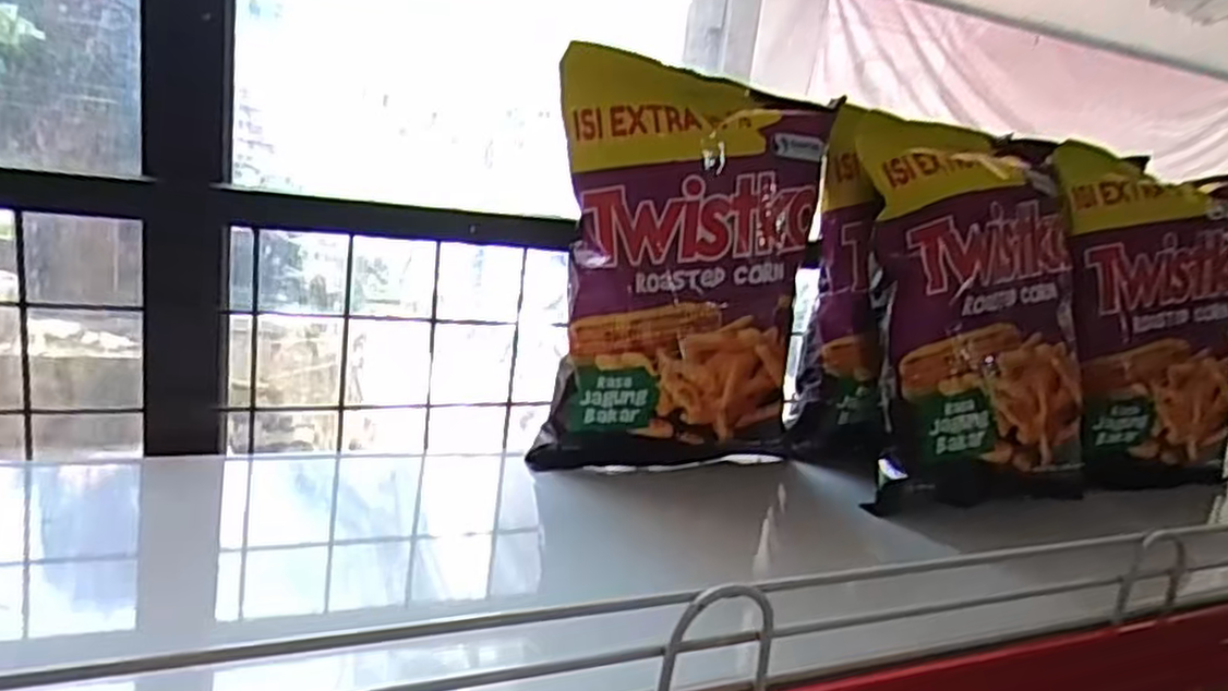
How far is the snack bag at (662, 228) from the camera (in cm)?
48.3
